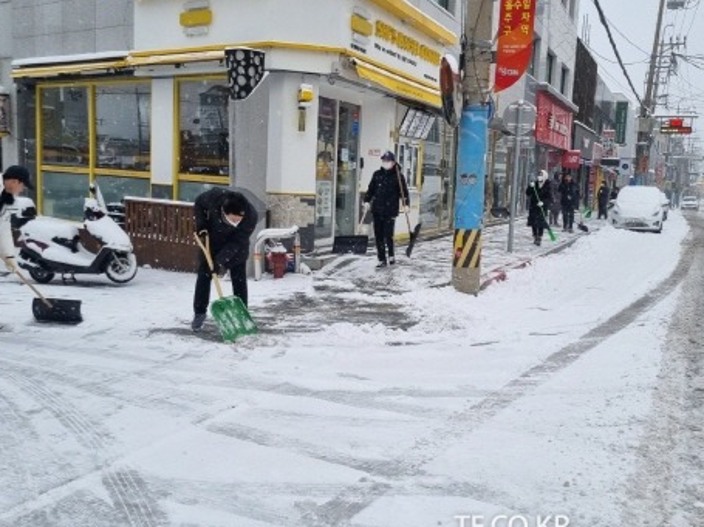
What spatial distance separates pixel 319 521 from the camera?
2973mm

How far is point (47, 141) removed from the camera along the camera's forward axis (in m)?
14.0

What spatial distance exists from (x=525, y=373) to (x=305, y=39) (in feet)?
22.4

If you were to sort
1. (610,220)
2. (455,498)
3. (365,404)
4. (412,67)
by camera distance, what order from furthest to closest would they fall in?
(610,220) > (412,67) > (365,404) > (455,498)

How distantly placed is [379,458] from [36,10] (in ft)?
45.6

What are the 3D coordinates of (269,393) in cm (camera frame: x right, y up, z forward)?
(-62, -99, 473)

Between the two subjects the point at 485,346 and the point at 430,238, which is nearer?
the point at 485,346

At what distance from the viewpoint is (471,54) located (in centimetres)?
779

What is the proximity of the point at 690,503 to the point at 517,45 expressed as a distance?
1010 cm

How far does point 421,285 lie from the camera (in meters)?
8.97

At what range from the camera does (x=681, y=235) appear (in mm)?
19719

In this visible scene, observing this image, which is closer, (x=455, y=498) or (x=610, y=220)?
(x=455, y=498)

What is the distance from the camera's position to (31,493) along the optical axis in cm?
331

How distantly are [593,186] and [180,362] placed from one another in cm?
3966

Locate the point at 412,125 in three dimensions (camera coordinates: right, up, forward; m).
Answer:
(1.40, 3.16, 13.91)

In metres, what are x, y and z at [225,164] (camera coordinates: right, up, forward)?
(-2.19, 1.73, 10.82)

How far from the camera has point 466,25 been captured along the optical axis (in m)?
7.75

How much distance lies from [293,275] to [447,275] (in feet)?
8.15

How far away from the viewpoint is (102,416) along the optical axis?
169 inches

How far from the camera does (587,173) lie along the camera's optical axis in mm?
36912

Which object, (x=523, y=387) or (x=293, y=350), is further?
(x=293, y=350)

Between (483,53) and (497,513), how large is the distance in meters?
6.29

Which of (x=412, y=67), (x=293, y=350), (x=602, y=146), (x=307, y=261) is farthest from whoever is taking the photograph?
(x=602, y=146)
